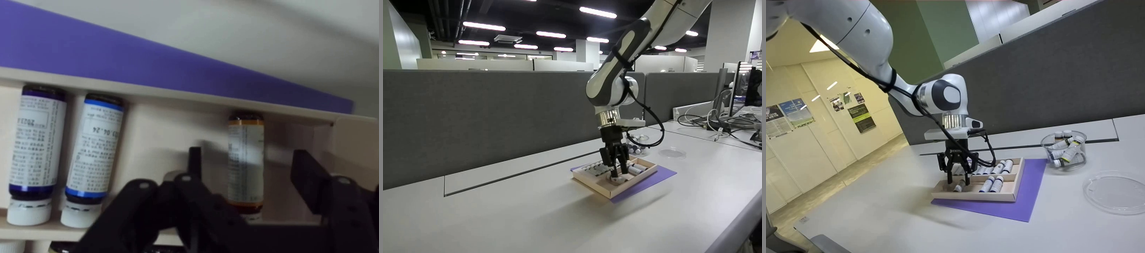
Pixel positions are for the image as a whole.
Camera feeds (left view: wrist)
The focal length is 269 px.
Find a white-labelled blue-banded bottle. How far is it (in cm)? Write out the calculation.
Location: (95, 150)
Opposite edges: (77, 227), (107, 96)
Size in the image = sqrt((107 - 77)^2 + (227 - 96)^2) = 134 px
Physical size ≈ 8.1 cm
Distance from the camera = focal length * physical size / size in the image = 269 * 8.1 / 134 = 16.3 cm
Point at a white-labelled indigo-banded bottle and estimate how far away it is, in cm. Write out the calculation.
Location: (37, 143)
Opposite edges: (26, 225), (45, 87)
Size in the image = sqrt((45 - 26)^2 + (225 - 87)^2) = 139 px
Physical size ≈ 8.0 cm
Distance from the camera = focal length * physical size / size in the image = 269 * 8.0 / 139 = 15.5 cm
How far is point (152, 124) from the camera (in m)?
0.18
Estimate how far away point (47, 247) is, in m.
0.17
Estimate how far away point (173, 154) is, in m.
0.19
